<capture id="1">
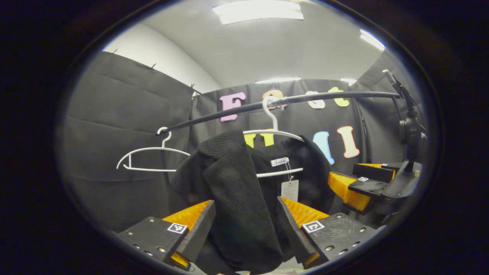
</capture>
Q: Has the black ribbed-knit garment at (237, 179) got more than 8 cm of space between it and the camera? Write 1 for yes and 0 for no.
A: 1
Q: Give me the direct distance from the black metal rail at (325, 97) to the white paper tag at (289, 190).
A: around 28.9 cm
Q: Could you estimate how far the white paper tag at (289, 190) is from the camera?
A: around 28.1 cm
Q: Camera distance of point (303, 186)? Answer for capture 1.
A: around 27.4 cm
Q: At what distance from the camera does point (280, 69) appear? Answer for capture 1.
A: around 226.5 cm
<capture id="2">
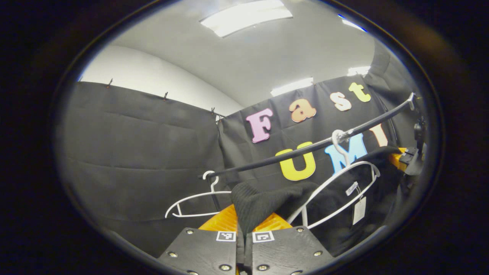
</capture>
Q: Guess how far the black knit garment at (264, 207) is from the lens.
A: around 9.5 cm
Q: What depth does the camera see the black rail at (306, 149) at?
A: around 26.3 cm
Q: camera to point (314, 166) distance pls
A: around 84.5 cm
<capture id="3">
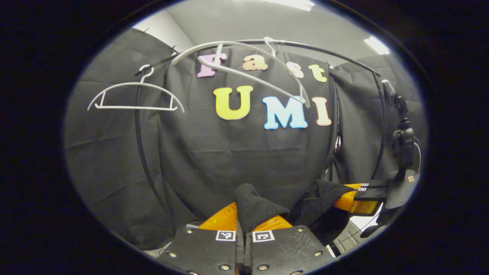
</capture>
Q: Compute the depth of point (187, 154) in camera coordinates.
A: around 88.5 cm
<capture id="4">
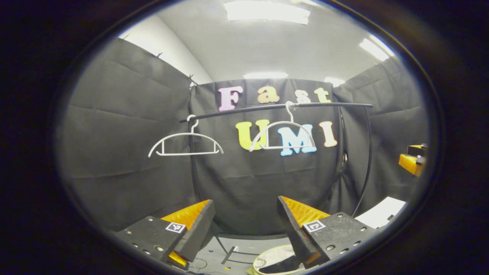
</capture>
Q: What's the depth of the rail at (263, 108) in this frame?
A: around 48.2 cm
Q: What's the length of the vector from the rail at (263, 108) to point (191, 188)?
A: around 102.6 cm
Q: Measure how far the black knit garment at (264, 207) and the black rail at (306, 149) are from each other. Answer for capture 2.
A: around 21.8 cm
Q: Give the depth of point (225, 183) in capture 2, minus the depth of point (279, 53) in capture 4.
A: -82.4 cm
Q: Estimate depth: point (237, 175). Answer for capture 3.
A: around 89.8 cm
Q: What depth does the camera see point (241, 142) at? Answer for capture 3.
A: around 93.8 cm
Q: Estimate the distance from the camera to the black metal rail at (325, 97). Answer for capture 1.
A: around 24.4 cm
